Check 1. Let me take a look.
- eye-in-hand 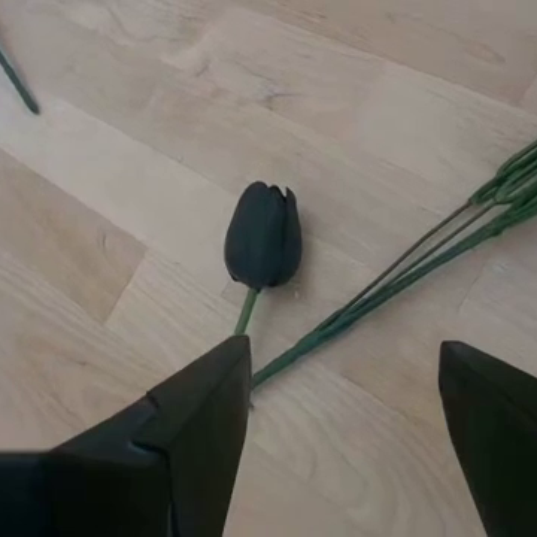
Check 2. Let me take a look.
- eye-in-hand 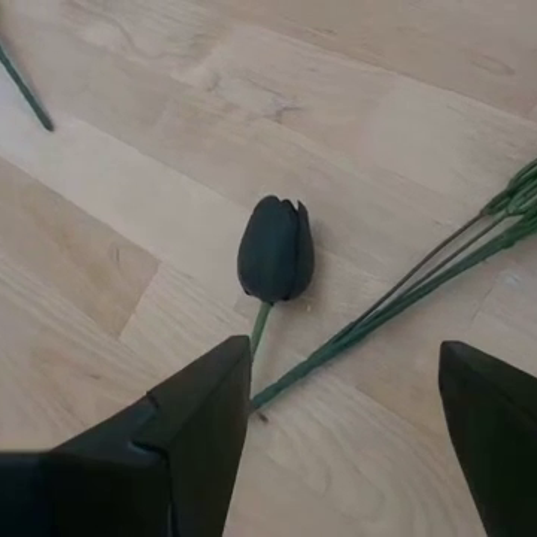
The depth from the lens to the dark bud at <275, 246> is 205mm.
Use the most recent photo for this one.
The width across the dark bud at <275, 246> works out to 32mm.
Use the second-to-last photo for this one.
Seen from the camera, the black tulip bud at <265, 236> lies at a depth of 204mm.
